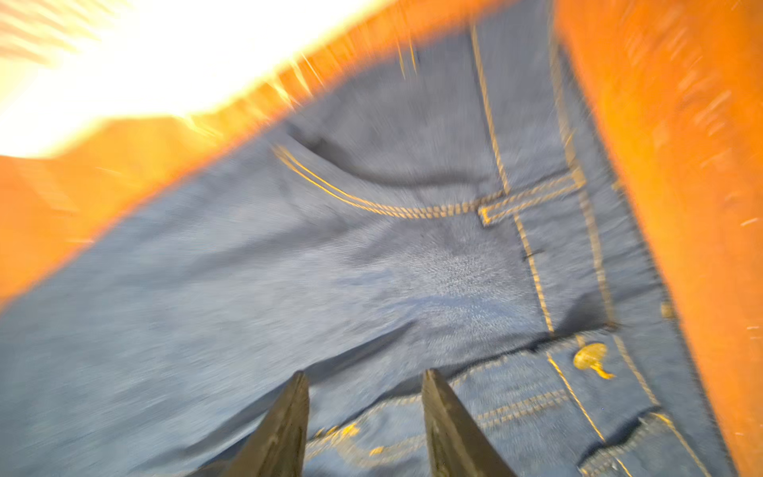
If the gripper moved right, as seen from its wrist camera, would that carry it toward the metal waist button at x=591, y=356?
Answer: Yes
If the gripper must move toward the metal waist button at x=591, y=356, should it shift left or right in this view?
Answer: Right
